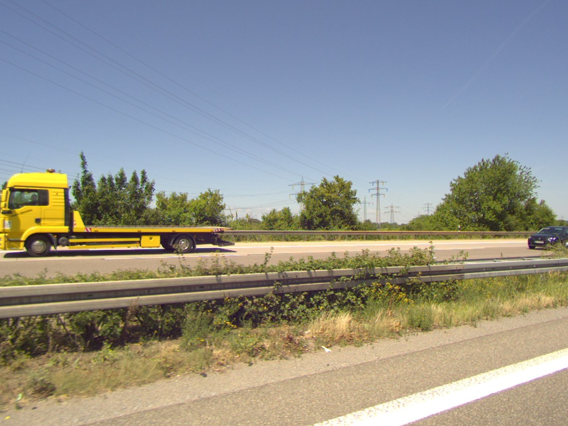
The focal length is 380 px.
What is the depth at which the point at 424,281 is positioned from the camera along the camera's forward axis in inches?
290

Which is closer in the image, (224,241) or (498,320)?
(498,320)

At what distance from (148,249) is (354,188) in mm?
24091

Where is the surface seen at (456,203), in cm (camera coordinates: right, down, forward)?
(2084, -112, 4838)

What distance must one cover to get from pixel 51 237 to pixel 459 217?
44.4 metres

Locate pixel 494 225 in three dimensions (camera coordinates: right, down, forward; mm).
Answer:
(25277, 1508, 48321)

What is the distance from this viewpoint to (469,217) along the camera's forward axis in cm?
4878

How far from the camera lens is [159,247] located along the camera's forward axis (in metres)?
17.6

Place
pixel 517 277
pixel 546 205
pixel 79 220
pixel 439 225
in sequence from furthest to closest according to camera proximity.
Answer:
pixel 546 205 → pixel 439 225 → pixel 79 220 → pixel 517 277

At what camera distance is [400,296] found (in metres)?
6.21

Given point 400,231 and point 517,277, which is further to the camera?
point 400,231

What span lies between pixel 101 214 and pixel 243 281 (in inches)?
454

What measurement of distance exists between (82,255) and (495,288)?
12894 mm

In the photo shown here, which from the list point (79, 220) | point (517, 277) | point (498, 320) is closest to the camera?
point (498, 320)

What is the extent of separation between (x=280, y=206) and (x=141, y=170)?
13700mm

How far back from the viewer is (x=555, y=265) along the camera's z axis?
395 inches

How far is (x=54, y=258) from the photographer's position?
12176mm

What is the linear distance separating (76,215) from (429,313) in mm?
13050

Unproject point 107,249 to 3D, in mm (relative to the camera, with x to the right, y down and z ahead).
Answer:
(-7594, 1486, 15919)

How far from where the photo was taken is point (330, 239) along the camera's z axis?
27041 millimetres

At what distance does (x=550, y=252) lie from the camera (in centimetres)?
1112

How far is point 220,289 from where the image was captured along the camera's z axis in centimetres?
499

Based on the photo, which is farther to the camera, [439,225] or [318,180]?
[439,225]
